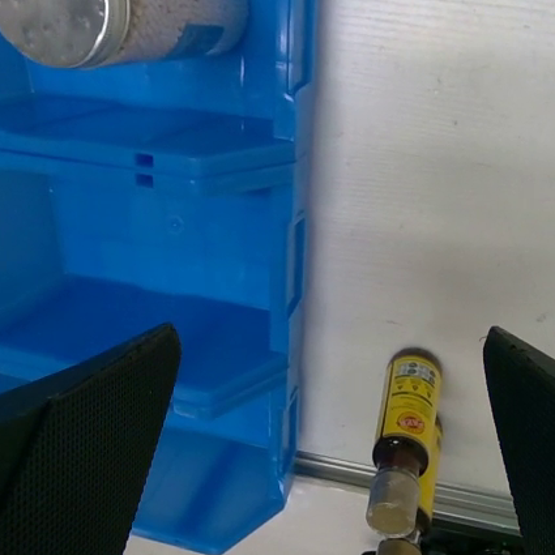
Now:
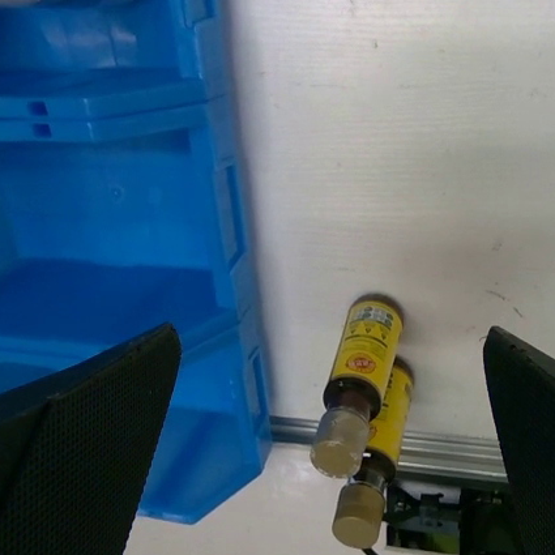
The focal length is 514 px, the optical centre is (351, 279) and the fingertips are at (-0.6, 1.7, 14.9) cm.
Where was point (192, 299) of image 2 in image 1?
[244, 339]
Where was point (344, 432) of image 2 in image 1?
[400, 495]
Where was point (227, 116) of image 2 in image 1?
[305, 173]
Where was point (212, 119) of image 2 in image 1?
[296, 179]
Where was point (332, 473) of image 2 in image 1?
[383, 531]
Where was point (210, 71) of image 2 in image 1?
[300, 133]
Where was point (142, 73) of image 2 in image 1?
[235, 127]
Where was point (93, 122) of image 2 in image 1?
[196, 180]
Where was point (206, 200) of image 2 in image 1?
[278, 251]
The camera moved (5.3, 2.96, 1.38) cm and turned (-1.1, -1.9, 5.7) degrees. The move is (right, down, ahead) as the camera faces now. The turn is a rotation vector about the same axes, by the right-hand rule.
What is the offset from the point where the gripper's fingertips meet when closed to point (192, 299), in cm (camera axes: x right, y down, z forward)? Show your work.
Same point in image 1: (244, 339)
Lens distortion: small
Without the rotation = (244, 339) rotated by (1.1, 1.9, -5.7) degrees = (268, 338)
Parallax in x = 268 - 192 = 76 px
Pixels from centre = 268 - 351 = -83 px
Depth = (focal length * move right - pixels from centre * move ahead) / parallax = (514 * 5.3 - (-83) * 1.38) / 76 = (2724.2 - (-114.54)) / 76 = 2838.74 / 76 = 37.4 cm
Right of the camera = (x - centre x) * depth / focal length = (192 - 351) * 37.4 / 514 = -11.6 cm
Down from the camera = (y - centre y) * depth / focal length = (299 - 279) * 37.4 / 514 = 1.5 cm
From the fingertips = (right, down, depth) - fingertips = (-11.6, 1.5, 37.4) - (-0.6, 1.7, 14.9) = (-11.0, -0.2, 22.5) cm
Would closing now pinch that exact spot? no
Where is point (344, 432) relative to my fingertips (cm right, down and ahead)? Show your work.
Same point in image 1: (400, 495)
Lens distortion: small
Without the rotation = (400, 495) rotated by (1.1, 1.9, -5.7) degrees = (437, 478)
Parallax in x = 437 - 344 = 93 px
Pixels from centre = 437 - 351 = 86 px
Depth = (focal length * move right - pixels from centre * move ahead) / parallax = (514 * 5.3 - 86 * 1.38) / 93 = (2724.2 - 118.68) / 93 = 2605.52 / 93 = 28.0 cm
Right of the camera = (x - centre x) * depth / focal length = (344 - 351) * 28.0 / 514 = -0.4 cm
Down from the camera = (y - centre y) * depth / focal length = (432 - 279) * 28.0 / 514 = 8.3 cm
From the fingertips = (right, down, depth) - fingertips = (-0.4, 8.3, 28.0) - (-0.6, 1.7, 14.9) = (0.2, 6.6, 13.1) cm
Would closing now pinch that exact spot? no
